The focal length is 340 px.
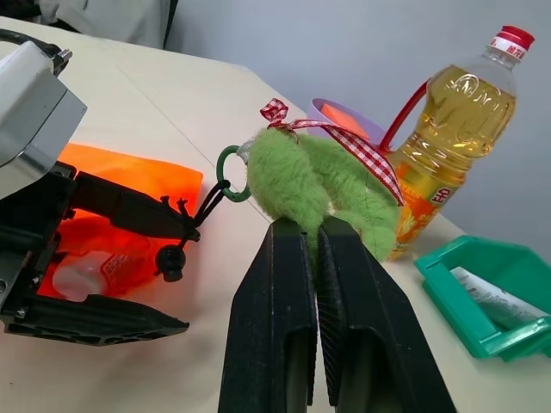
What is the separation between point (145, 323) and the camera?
156 mm

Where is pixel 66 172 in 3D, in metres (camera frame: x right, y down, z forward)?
(-0.104, -0.017, 0.171)

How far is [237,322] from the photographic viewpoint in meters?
0.062

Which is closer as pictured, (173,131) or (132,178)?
(132,178)

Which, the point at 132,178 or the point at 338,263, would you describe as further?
the point at 132,178

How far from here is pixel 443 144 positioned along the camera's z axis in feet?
1.126

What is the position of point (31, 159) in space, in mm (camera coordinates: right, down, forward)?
(-71, -14, 100)

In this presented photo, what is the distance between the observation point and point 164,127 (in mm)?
460

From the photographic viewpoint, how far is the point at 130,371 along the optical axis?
0.191 m

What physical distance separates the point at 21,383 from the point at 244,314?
6.56 inches

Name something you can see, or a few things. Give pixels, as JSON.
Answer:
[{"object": "green disc", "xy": [219, 174]}]

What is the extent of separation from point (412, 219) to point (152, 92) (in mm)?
432

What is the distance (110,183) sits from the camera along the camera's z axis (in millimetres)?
198

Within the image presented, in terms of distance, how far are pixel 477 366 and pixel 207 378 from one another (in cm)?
27.0

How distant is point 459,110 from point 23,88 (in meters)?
0.349

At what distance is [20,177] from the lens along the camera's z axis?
0.102 metres

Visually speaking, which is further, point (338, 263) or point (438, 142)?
point (438, 142)

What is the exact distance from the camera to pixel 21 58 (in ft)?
0.322
